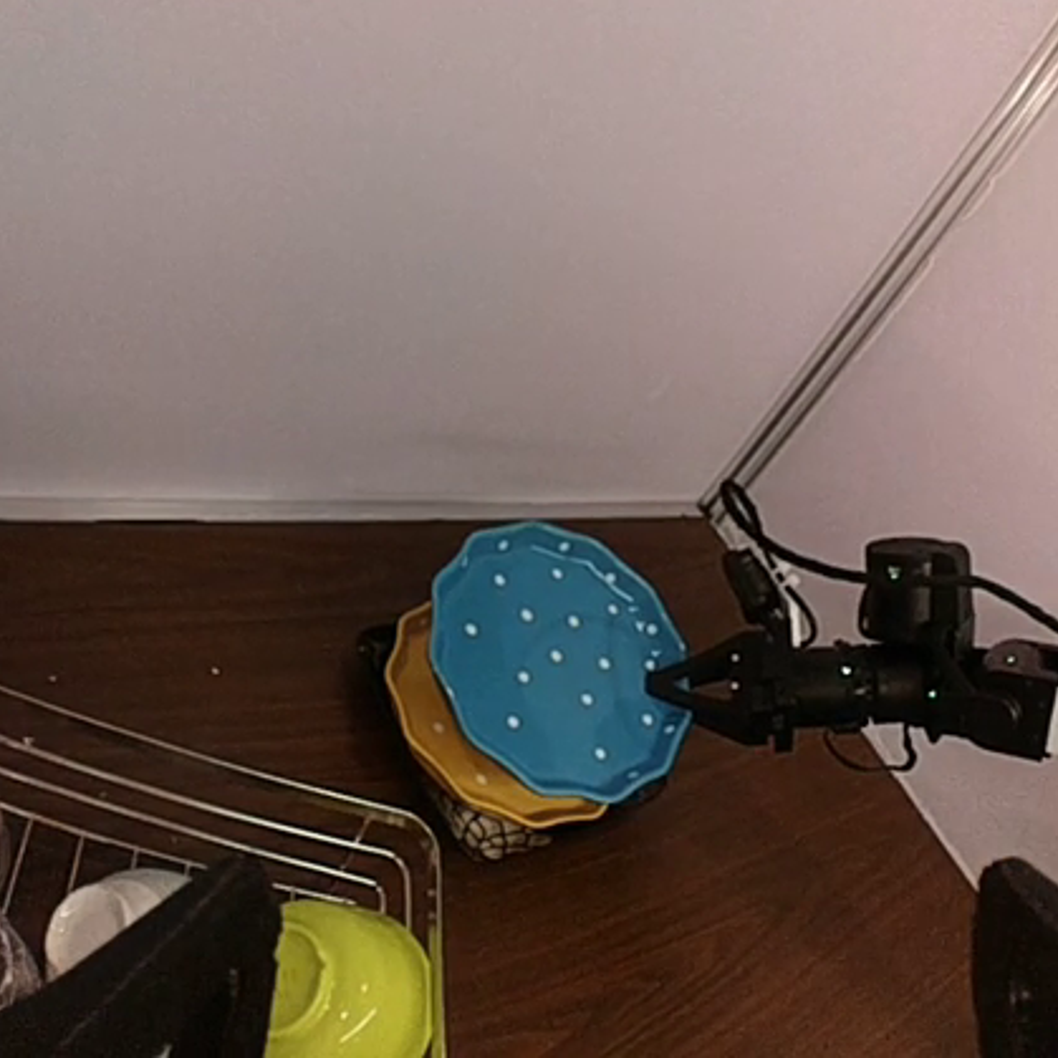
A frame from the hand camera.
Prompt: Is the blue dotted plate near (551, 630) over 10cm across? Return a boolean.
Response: true

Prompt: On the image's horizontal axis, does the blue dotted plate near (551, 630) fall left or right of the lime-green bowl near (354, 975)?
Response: right

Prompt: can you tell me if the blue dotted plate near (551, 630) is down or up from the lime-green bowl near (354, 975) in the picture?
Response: up

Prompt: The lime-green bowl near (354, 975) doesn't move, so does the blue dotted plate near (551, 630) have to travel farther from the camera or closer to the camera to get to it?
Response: closer

